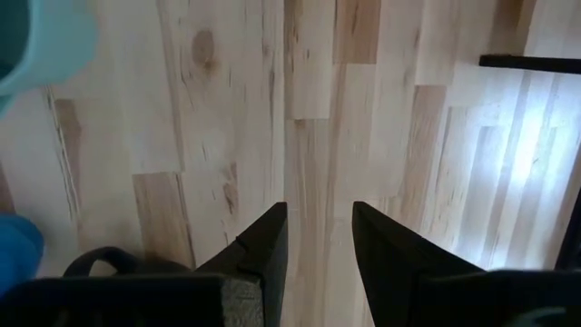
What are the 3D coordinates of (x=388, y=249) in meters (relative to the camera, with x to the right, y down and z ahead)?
(0.023, 0.021, 0.074)

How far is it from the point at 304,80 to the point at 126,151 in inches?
6.39

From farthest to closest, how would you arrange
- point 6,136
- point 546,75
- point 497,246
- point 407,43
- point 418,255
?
point 497,246 → point 546,75 → point 407,43 → point 6,136 → point 418,255

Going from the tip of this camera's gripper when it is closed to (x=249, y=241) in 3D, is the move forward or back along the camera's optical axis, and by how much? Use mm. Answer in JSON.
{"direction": "back", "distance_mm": 36}

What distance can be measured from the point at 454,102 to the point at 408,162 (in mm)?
78

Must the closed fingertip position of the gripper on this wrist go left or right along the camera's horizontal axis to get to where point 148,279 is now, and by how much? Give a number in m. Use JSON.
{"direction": "left", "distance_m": 0.028}

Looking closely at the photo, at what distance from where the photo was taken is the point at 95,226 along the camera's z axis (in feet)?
0.83

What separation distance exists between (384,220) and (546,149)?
0.39 m

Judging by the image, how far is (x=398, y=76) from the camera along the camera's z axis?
28.3 cm

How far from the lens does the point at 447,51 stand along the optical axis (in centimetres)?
28.8

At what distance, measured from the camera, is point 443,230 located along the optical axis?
1.168 feet

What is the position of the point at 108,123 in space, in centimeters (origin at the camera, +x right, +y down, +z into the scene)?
(-15.0, -3.3, 23.4)

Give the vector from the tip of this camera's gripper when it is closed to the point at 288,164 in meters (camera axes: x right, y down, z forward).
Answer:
(-0.018, -0.019, 0.173)

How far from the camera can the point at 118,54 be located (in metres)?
0.22

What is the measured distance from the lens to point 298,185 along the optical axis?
0.29m

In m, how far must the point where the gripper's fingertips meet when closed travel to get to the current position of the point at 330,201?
0.20

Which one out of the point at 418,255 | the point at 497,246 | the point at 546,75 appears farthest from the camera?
the point at 497,246

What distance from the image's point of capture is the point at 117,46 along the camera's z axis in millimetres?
220

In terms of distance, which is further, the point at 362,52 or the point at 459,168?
the point at 459,168

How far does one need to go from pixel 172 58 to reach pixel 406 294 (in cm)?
23.5

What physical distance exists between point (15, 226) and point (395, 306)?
283 mm

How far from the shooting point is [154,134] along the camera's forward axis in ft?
0.80

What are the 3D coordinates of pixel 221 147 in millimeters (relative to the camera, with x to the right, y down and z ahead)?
(-66, -16, 261)

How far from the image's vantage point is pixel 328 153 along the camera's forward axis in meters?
0.29

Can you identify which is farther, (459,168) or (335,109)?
(459,168)

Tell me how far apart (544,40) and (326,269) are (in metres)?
0.30

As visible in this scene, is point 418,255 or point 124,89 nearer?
point 418,255
